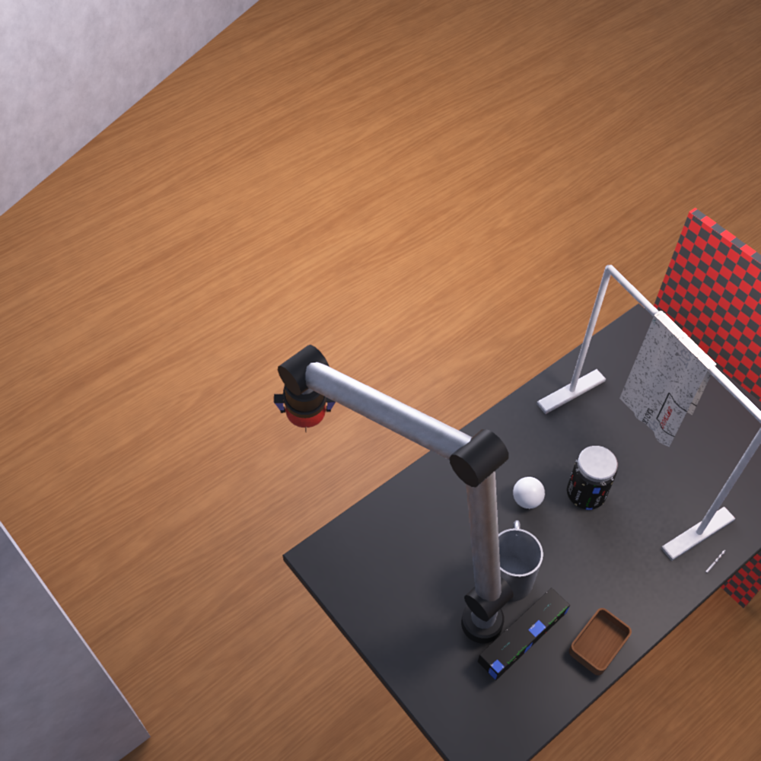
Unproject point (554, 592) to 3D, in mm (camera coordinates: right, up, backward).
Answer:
(313, -382, -1703)

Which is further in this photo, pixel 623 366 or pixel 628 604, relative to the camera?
pixel 623 366

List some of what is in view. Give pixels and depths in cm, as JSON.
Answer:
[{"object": "tray", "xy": [600, 641], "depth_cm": 168.8}, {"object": "jar", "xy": [592, 477], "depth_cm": 174.6}]

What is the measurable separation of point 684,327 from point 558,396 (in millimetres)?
438

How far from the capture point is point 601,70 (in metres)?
3.999

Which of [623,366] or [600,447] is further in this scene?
[623,366]

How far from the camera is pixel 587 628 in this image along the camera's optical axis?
170.1cm

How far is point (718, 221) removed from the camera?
11.452 ft

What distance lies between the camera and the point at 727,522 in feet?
5.957

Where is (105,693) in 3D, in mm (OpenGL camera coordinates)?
(-602, -686, -2072)

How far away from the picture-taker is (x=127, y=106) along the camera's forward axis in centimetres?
381.9

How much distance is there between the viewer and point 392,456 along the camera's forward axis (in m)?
2.902

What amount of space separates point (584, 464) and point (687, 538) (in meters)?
0.252

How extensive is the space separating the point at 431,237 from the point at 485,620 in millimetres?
2059

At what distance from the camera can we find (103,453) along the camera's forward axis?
2.902 meters

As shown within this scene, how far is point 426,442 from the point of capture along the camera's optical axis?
53.23 inches

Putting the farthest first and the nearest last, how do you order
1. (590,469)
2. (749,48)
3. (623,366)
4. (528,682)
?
(749,48)
(623,366)
(590,469)
(528,682)

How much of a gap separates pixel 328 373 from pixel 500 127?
2593 millimetres
